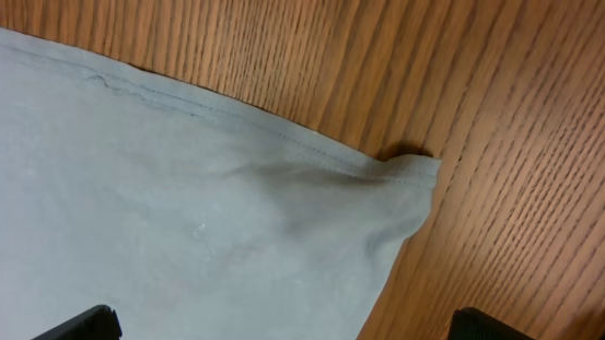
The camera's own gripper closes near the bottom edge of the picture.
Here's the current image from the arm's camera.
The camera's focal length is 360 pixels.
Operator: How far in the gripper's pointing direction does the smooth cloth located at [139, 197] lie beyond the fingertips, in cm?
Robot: About 12.7 centimeters.
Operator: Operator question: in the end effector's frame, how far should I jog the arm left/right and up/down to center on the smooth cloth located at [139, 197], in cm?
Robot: Left 9.0 centimeters and down 2.1 centimeters.
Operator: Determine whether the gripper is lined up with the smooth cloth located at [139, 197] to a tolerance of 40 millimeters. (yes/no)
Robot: No.
